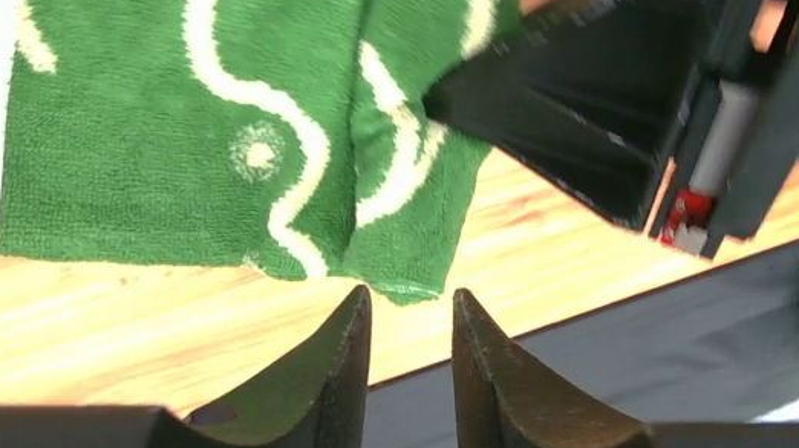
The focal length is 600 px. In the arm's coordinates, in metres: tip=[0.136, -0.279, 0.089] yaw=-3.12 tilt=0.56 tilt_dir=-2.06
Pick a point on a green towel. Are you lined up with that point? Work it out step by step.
Green towel: at (185, 64)
Spot straight below the gripper: (365, 231)
Error right in the image ≈ -0.050 m
Error up in the image ≈ 0.054 m
Image right, in the arm's axes = (cos(yaw), sin(yaw)) = (cos(-3.12), sin(-3.12)) = (-1.000, -0.022)
Image up, in the arm's axes = (-sin(yaw), cos(yaw)) = (0.022, -1.000)
Move = error right · image right + error up · image up = -0.050 · (-1.000, -0.022) + 0.054 · (0.022, -1.000) = (0.051, -0.053) m
Goal = tip + move = (0.136, -0.279) + (0.051, -0.053) = (0.187, -0.332) m
Length of the move = √(0.051² + (-0.053)²) = 0.074 m
Lined up (within 0.02 m)? 0.074 ≥ 0.02, so no
